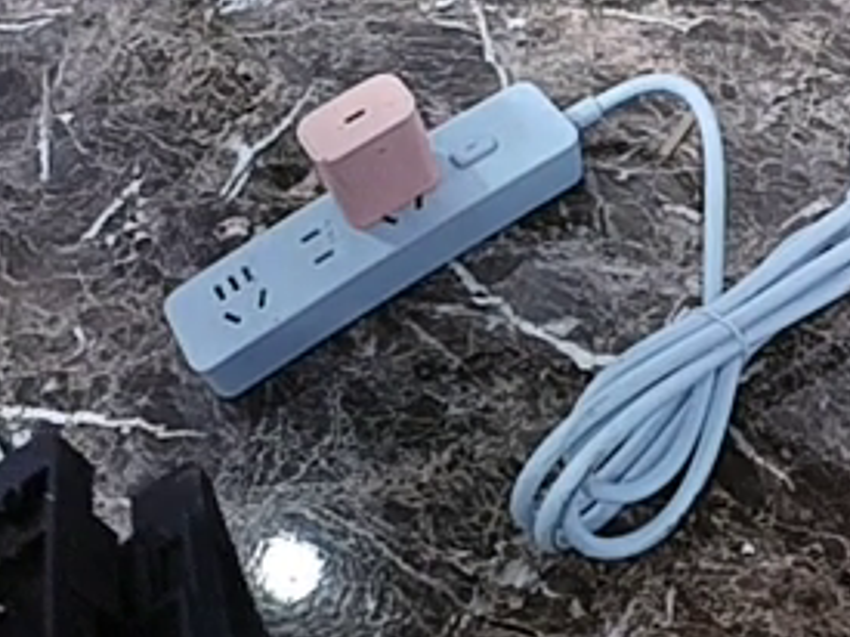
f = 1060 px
If a gradient fades the image to black at its top edge, which of the power strip at x=313, y=273 or the pink plug at x=369, y=143 would be dimmed more?
(A) the pink plug (B) the power strip
A
If you pan a magnifier downward starting at the photo's top edge, which of the power strip at x=313, y=273 or the pink plug at x=369, y=143 does it pass over first?
(A) the power strip (B) the pink plug
B
